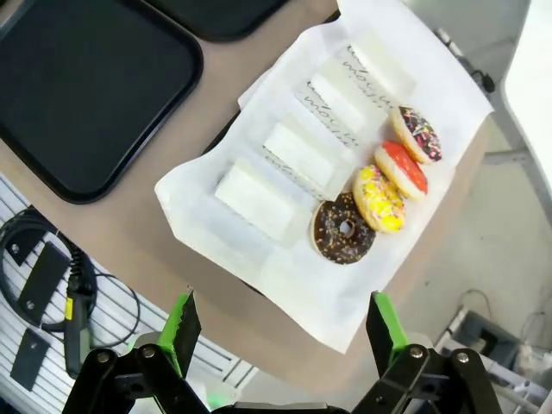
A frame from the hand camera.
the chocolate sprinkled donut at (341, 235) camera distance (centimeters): 38.5
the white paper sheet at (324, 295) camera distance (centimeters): 39.7
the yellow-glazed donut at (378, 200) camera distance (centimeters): 36.6
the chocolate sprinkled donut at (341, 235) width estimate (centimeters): 6.9
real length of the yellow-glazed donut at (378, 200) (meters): 0.087
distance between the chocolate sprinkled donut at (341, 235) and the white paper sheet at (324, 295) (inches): 3.3
